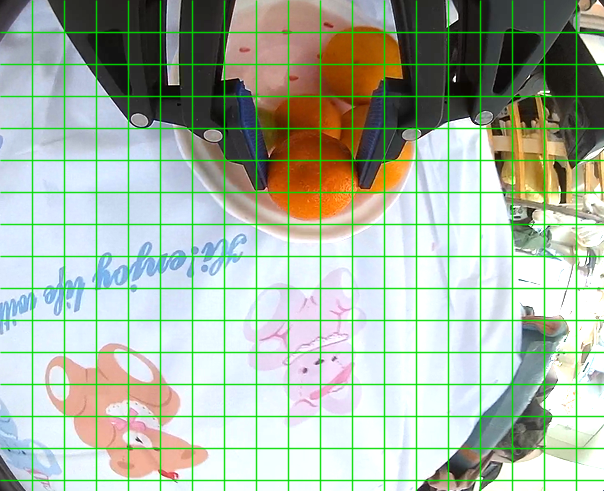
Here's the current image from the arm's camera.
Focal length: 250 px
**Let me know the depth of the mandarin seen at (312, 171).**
105 mm

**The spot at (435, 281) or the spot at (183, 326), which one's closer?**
The spot at (183, 326)

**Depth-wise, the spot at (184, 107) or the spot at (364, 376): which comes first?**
The spot at (184, 107)

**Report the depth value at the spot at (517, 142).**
999 mm

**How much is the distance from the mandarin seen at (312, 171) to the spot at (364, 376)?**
215 mm

